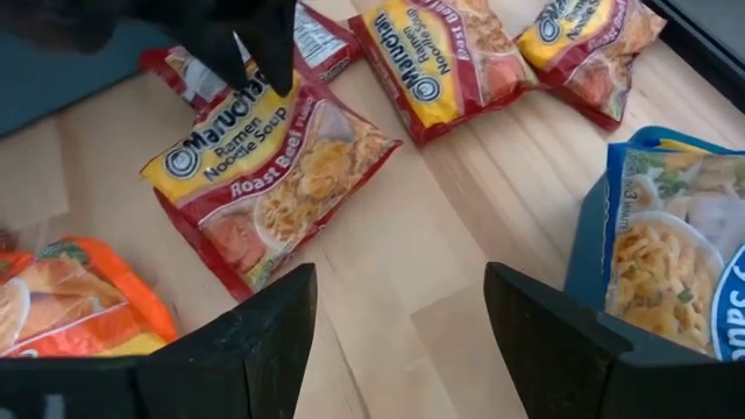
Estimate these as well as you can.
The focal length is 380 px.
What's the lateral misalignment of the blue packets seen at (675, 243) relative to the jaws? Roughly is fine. Measured sideways from the fingers, the position of the blue packets seen at (675, 243) is 12 centimetres to the right.
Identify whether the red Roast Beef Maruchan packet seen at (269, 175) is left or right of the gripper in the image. The side of the gripper that the red Roast Beef Maruchan packet seen at (269, 175) is on is the left.
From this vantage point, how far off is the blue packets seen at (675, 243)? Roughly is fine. The camera sees the blue packets seen at (675, 243) at a depth of 16 centimetres.
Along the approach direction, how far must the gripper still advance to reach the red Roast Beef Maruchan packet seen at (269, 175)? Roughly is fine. Ignoring sideways offset, the red Roast Beef Maruchan packet seen at (269, 175) is ahead of the fingertips along the gripper's pointing direction by 13 centimetres.
